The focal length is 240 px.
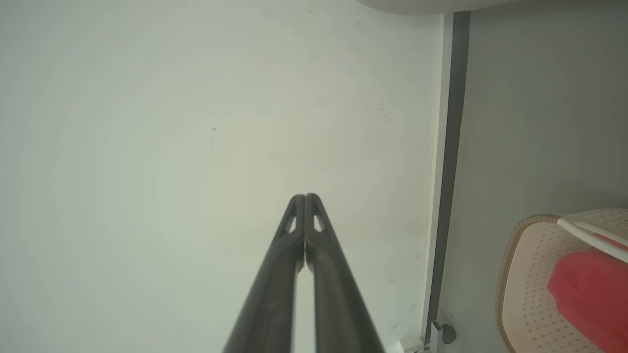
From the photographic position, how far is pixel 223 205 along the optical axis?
56.3 centimetres

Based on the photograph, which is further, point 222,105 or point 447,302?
point 447,302

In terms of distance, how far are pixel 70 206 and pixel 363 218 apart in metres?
0.674

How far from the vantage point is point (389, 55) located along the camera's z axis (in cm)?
49.2

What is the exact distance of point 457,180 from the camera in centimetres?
63.3

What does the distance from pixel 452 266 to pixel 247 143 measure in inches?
26.53

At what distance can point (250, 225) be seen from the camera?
1.948ft

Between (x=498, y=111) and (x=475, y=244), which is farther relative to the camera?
(x=475, y=244)

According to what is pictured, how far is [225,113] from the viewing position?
1.600ft

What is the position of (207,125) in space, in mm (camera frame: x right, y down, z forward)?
(-215, -102, 491)

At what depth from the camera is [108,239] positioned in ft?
1.782

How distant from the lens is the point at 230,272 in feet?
2.082

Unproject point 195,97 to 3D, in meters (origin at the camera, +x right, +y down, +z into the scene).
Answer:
(-0.228, -0.151, 0.468)

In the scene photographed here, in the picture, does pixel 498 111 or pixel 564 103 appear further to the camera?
pixel 498 111

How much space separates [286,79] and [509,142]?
18.44 inches

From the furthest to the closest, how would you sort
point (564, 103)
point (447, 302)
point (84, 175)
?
point (447, 302) > point (84, 175) > point (564, 103)

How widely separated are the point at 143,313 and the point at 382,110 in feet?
2.640

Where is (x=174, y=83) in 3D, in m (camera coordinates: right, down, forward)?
(-0.262, -0.174, 0.452)

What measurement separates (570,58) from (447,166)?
0.314m

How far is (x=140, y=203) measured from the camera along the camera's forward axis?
1.731ft

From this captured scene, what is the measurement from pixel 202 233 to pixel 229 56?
40.2cm

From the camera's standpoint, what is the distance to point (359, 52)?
0.481 m

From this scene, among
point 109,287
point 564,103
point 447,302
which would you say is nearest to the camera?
point 564,103
